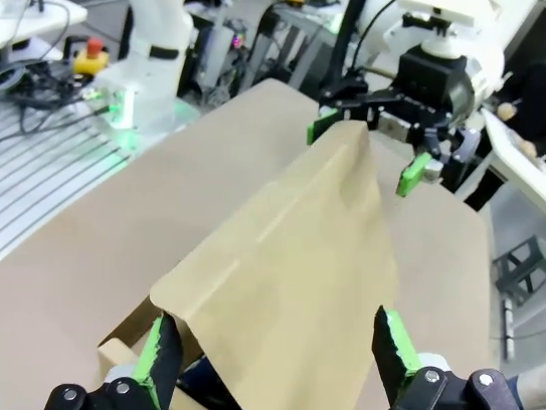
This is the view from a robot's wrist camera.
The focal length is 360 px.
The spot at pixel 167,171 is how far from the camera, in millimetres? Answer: 478 mm.
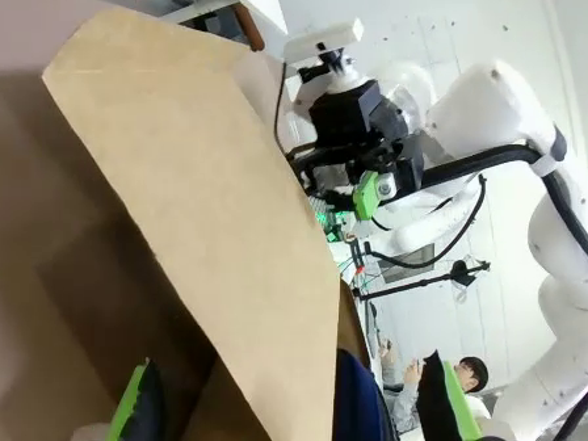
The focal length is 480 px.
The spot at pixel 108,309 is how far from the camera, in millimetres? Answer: 209 mm.
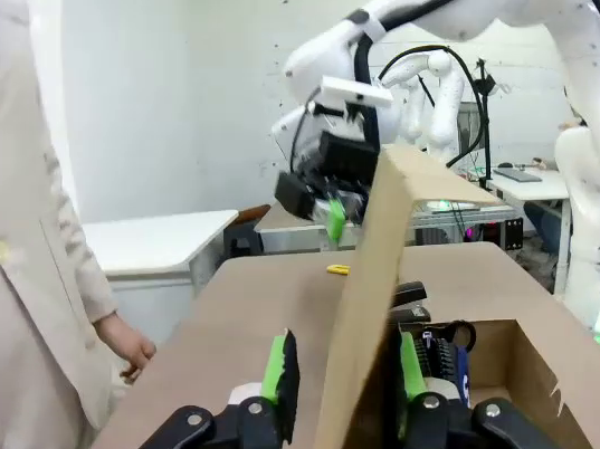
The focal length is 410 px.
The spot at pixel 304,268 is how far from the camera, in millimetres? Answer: 779 mm.
